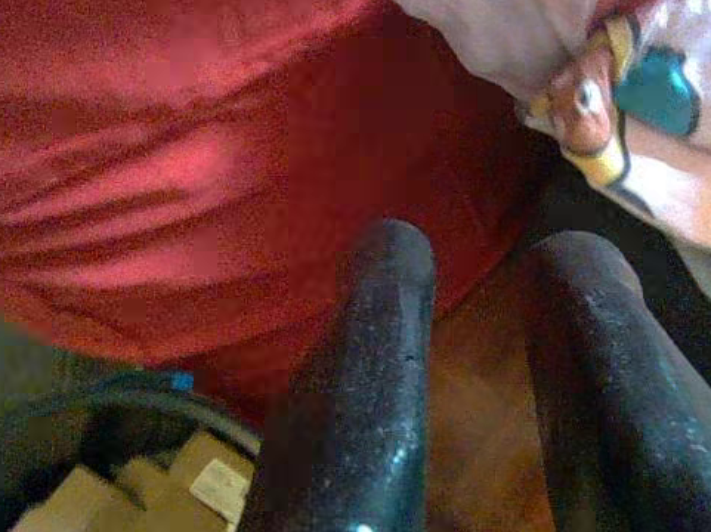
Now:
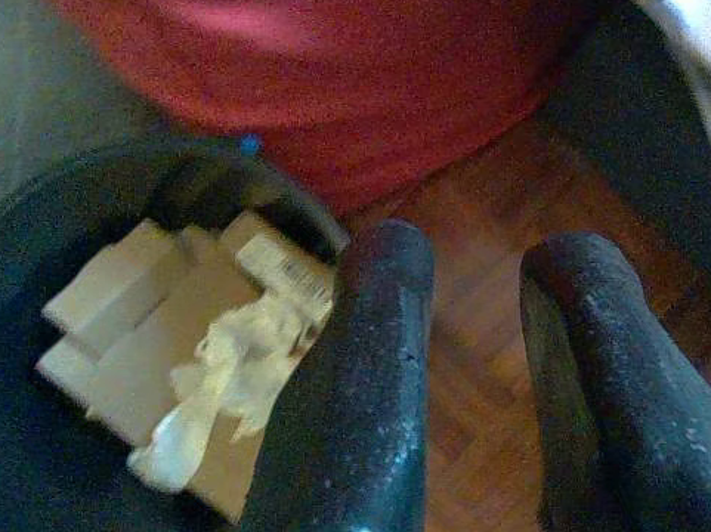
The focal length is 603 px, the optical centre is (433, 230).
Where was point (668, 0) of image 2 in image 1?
[628, 183]
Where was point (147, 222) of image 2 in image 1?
[80, 468]
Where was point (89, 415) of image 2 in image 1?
out of view
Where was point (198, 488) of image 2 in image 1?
out of view
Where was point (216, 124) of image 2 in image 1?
[141, 363]
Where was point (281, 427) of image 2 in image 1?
on the gripper
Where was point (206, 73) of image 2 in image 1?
[116, 320]
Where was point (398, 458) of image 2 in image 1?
on the gripper
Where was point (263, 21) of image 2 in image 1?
[172, 261]
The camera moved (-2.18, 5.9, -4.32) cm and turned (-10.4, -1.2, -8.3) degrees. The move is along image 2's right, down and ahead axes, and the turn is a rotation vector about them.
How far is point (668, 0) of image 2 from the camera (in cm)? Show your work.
Same point in image 1: (628, 183)
Lens distortion: small
Without the rotation = (628, 183) rotated by (10.4, 1.2, 8.3) degrees = (661, 101)
Parallax in y = 101 − 0 = 101 px
Pixels from centre = 101 − 230 = -129 px
Depth = (focal length × move down − pixels from centre × move ahead) / parallax = (603 × 5.9 − (-129) × (-4.32)) / 101 = (3557.7 − 557.28) / 101 = 3000.42 / 101 = 29.7 cm
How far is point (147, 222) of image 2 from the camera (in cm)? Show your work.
Same point in image 1: (80, 468)
Lens distortion: small
Without the rotation = (80, 468) rotated by (10.4, 1.2, 8.3) degrees = (91, 299)
Parallax in y = 299 − 222 = 77 px
Pixels from centre = 299 − 230 = 69 px
Depth = (focal length × move down − pixels from centre × move ahead) / parallax = (603 × 5.9 − 69 × (-4.32)) / 77 = (3557.7 − (-298.08)) / 77 = 3855.78 / 77 = 50.1 cm
